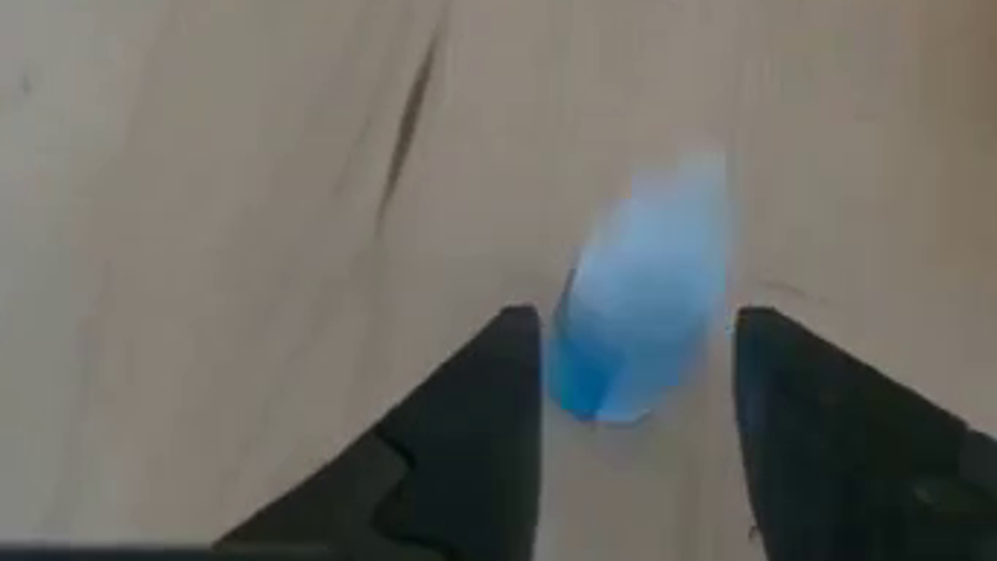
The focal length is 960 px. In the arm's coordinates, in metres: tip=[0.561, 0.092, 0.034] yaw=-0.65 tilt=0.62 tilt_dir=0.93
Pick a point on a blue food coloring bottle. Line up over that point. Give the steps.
Blue food coloring bottle: at (635, 305)
Where the gripper would land: (619, 380)
Offset right in the picture: about 0.002 m
Offset up in the picture: about 0.009 m
Picture right, in the arm's axes = (cos(yaw), sin(yaw)) = (cos(-0.65), sin(-0.65)) = (0.796, -0.605)
Picture up, in the arm's axes = (-sin(yaw), cos(yaw)) = (0.605, 0.796)
Move = offset right * picture right + offset up * picture up = 0.002 * (0.796, -0.605) + 0.009 * (0.605, 0.796) = (0.007, 0.006) m
Goal = tip + move = (0.561, 0.092) + (0.007, 0.006) = (0.568, 0.098) m
Distance to move = sqrt(0.007^2 + 0.006^2) = 0.009 m
Already lined up (within 0.02 m)? 0.009 < 0.02, so yes
